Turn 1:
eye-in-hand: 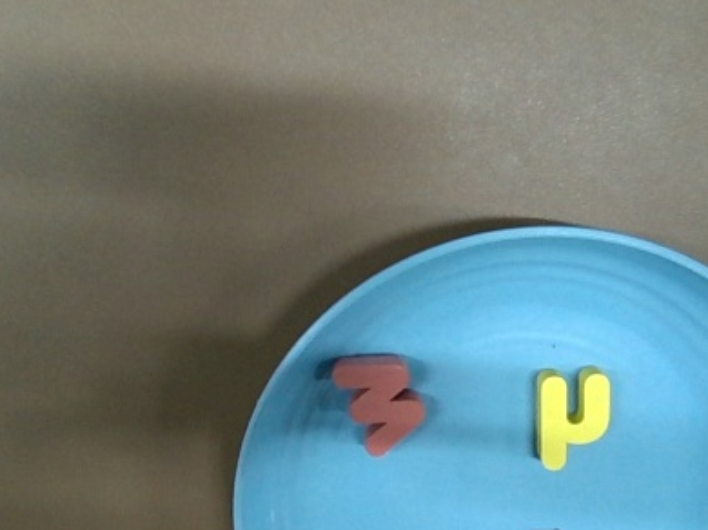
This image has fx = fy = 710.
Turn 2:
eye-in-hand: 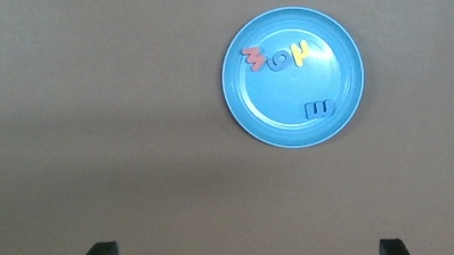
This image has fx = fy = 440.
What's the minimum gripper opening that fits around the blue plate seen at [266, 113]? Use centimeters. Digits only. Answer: 19.8
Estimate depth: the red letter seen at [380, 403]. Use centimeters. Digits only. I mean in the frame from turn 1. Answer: 23.4
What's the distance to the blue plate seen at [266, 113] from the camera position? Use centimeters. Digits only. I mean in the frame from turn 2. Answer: 63.3
